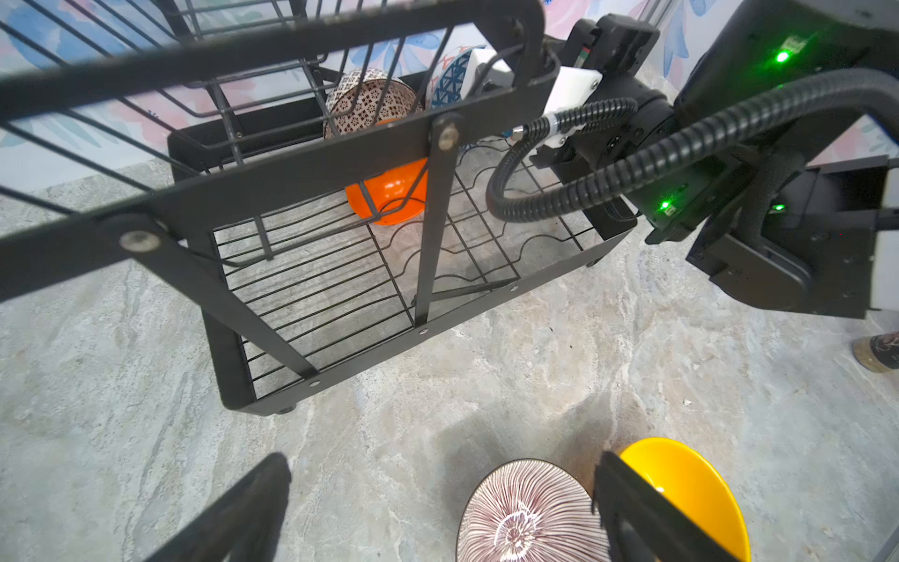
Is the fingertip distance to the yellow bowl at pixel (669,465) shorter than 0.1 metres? no
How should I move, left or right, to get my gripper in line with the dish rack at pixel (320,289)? left
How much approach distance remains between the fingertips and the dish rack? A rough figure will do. 0.24 metres
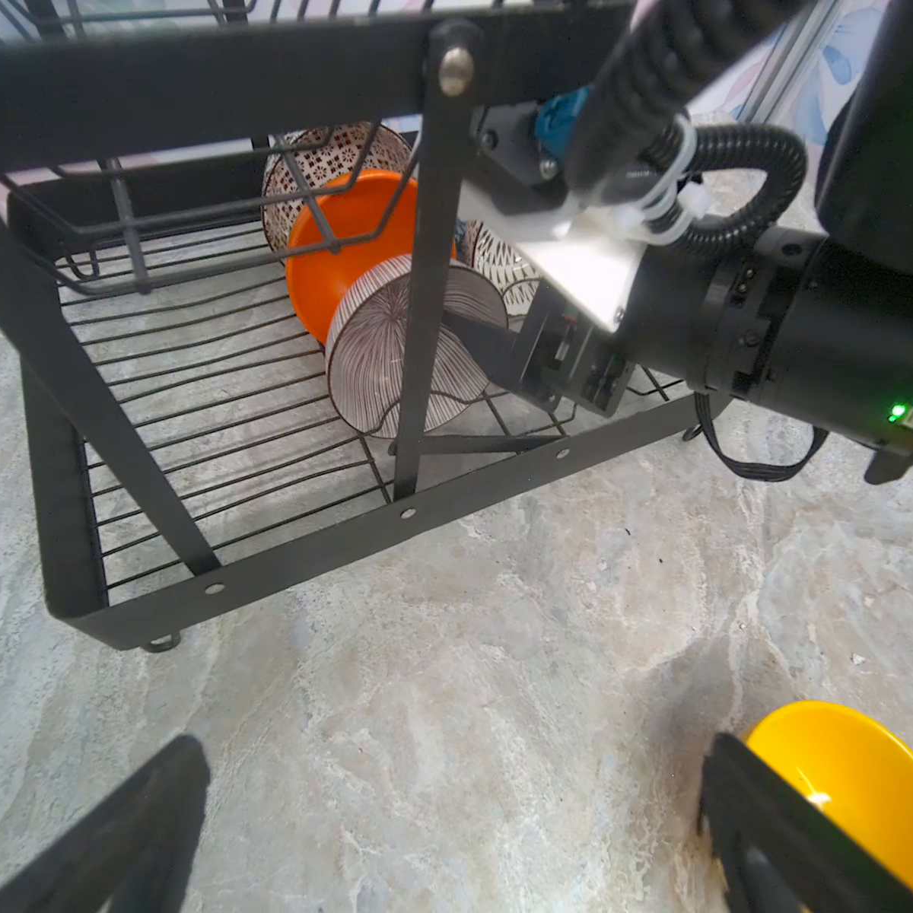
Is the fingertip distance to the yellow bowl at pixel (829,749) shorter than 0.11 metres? no
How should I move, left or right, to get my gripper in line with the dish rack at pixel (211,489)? left
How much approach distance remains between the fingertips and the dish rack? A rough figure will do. 0.21 metres
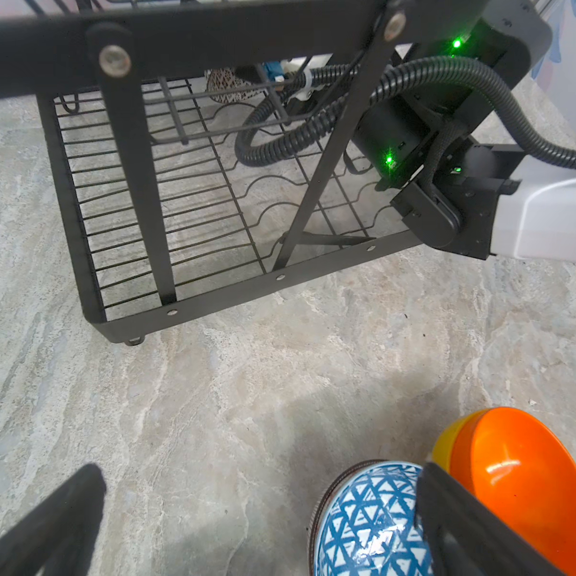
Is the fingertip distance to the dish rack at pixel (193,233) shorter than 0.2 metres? no
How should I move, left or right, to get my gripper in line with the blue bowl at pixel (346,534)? right
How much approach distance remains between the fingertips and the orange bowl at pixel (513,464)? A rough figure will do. 0.12 metres
